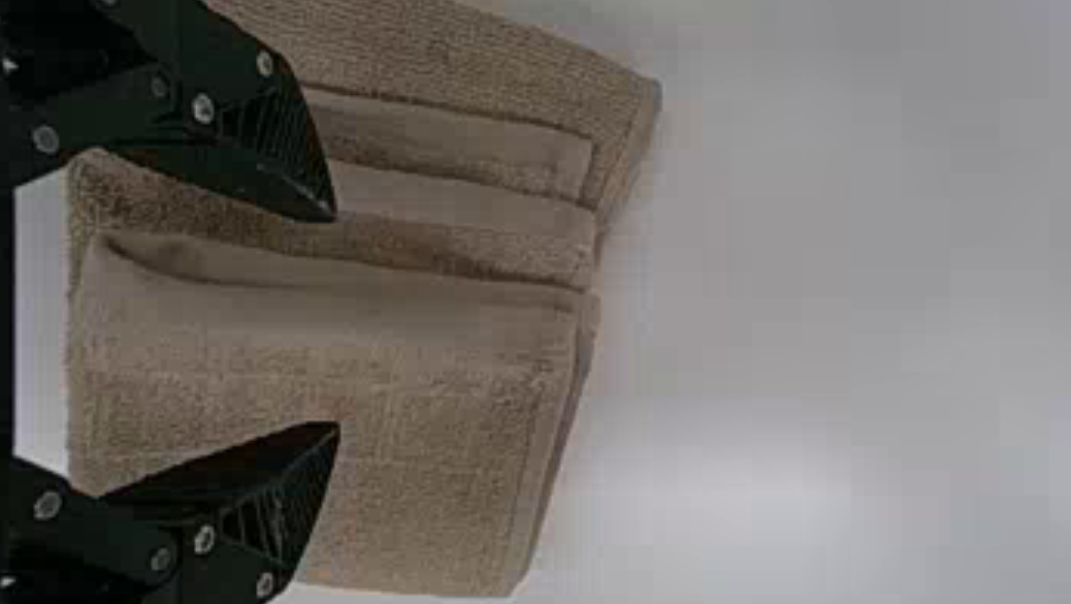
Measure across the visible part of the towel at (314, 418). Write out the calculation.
Actual size ~ 16.0 cm
Opposite edges: (74, 386), (558, 452)
Size in pixels = sqrt((558 - 74)**2 + (452 - 386)**2) = 488 px
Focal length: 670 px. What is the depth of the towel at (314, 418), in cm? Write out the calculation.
Depth = focal length * actual size / size in pixels = 670 * 16.0 / 488 = 22.0 cm
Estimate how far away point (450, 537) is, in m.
0.26
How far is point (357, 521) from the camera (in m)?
0.25
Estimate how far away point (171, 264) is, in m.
0.21
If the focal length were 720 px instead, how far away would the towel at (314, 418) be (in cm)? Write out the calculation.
Depth = focal length * actual size / size in pixels = 720 * 16.0 / 488 = 23.6 cm
